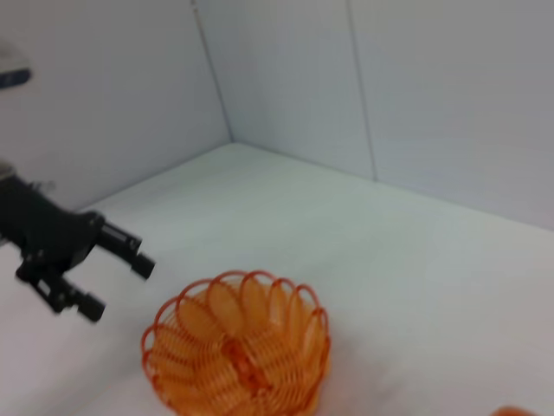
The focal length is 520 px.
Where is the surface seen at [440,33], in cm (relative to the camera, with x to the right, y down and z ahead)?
(14.6, -16.3, 49.0)

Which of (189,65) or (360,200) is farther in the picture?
(189,65)

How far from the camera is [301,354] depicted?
0.398 meters

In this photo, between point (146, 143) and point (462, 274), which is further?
point (146, 143)

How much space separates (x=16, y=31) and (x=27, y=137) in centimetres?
15.1

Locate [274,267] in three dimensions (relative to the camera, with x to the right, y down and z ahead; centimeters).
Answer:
(-0.8, 6.2, 55.4)

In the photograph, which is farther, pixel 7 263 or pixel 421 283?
pixel 7 263

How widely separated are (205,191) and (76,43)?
0.293 m

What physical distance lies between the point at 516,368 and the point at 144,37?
2.395 ft

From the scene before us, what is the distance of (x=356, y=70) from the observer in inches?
24.06

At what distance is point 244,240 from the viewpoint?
2.051 ft

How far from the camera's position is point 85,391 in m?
0.457

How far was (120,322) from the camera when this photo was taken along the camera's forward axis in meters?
0.536

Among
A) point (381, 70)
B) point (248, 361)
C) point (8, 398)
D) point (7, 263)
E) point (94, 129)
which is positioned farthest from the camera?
point (94, 129)

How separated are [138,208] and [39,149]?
175 mm

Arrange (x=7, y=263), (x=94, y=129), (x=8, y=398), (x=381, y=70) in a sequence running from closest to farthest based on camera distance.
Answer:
(x=8, y=398), (x=381, y=70), (x=7, y=263), (x=94, y=129)

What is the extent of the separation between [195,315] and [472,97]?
322 mm

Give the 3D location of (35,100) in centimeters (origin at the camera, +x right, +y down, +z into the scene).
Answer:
(-36.6, -16.2, 78.7)

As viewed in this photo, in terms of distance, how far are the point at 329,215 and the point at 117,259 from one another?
274mm

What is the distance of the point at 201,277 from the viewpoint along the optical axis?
574 millimetres

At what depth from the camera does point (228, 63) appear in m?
0.867

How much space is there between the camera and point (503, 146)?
487 mm

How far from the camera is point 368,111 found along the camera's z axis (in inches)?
24.62
